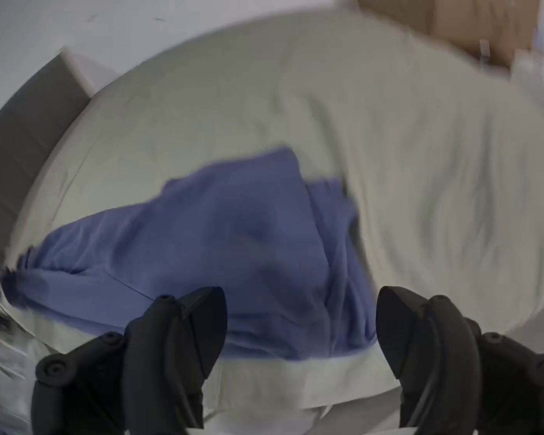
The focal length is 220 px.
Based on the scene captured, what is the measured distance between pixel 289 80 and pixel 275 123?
124 mm

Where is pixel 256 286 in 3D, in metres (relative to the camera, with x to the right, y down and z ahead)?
(-0.015, 0.064, 0.197)

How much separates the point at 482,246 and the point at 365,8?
1051 mm

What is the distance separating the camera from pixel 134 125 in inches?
15.78

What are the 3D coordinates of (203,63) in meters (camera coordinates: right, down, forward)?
(-0.200, -0.410, 0.486)

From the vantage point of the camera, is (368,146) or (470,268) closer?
(470,268)

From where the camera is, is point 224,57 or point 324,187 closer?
point 324,187

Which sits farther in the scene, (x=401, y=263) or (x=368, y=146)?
(x=368, y=146)

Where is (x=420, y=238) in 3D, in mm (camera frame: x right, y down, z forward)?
(138, 22, 174)

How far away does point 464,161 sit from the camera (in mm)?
193

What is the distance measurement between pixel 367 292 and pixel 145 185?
1.012 ft

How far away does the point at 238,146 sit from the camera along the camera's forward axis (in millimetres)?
276

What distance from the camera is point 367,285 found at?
0.165 m

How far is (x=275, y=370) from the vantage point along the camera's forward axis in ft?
0.513

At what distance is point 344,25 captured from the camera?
18.31 inches

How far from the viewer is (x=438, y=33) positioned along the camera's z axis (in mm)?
326

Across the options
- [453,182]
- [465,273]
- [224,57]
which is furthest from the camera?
[224,57]

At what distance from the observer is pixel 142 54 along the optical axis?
78.5 cm

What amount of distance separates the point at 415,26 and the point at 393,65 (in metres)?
0.340

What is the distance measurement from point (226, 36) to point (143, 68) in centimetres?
39.7

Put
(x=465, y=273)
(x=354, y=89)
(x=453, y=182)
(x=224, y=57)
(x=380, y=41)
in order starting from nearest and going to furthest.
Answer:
1. (x=465, y=273)
2. (x=453, y=182)
3. (x=354, y=89)
4. (x=380, y=41)
5. (x=224, y=57)

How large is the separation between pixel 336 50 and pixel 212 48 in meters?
0.425

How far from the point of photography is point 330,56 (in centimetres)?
35.8
